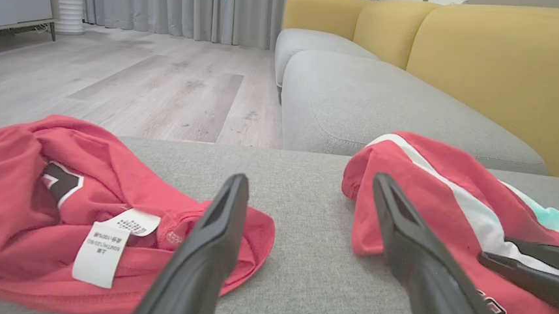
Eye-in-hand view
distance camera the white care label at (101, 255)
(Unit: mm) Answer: The white care label at (101, 255) sits about 188 mm away.
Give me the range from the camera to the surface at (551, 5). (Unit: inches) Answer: It's roughly 43.1 in from the lens.
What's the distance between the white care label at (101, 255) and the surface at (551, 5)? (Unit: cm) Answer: Around 158.4 cm, point to point.
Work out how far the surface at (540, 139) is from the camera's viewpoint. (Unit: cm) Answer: Roughly 73.3 cm.
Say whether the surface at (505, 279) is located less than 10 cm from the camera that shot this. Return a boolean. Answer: False
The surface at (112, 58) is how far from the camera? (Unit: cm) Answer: 225.5 cm.
